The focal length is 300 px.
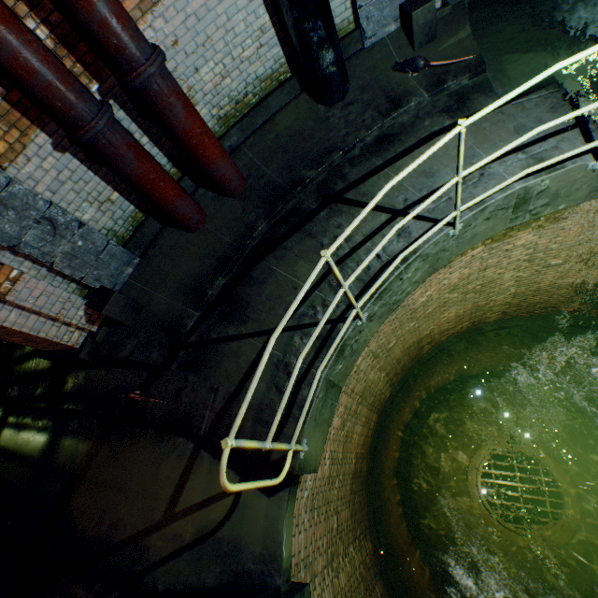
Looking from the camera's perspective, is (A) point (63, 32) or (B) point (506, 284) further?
(B) point (506, 284)

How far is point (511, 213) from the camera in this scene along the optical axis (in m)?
3.47

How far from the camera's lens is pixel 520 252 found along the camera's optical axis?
4.85m

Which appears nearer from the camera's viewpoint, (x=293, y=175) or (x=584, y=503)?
(x=293, y=175)

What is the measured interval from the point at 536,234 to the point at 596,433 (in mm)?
9861

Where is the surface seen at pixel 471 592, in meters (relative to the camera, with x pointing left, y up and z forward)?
(-5.37, -9.15, 9.31)

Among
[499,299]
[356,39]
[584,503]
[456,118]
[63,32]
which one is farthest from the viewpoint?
[584,503]

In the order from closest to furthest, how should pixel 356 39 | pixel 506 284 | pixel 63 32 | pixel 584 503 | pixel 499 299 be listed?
pixel 63 32 < pixel 356 39 < pixel 506 284 < pixel 499 299 < pixel 584 503

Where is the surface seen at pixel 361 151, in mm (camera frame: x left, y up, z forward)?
(-895, 2121, 4309)

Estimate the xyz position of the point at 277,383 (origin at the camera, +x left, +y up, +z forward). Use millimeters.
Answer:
(239, -920, 3252)

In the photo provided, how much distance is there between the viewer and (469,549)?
9.98 metres

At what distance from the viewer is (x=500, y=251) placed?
472cm

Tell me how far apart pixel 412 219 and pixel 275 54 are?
3254 millimetres

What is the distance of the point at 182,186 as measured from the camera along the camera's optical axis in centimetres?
462

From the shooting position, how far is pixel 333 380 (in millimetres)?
3332

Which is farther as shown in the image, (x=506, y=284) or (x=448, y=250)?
(x=506, y=284)

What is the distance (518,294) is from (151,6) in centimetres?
753

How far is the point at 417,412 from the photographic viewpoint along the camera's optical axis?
11.8 m

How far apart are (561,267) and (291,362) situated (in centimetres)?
524

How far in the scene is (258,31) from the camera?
4.10 meters

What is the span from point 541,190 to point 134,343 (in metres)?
5.30

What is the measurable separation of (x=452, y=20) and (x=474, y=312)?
5.18m

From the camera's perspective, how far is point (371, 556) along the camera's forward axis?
19.8 feet
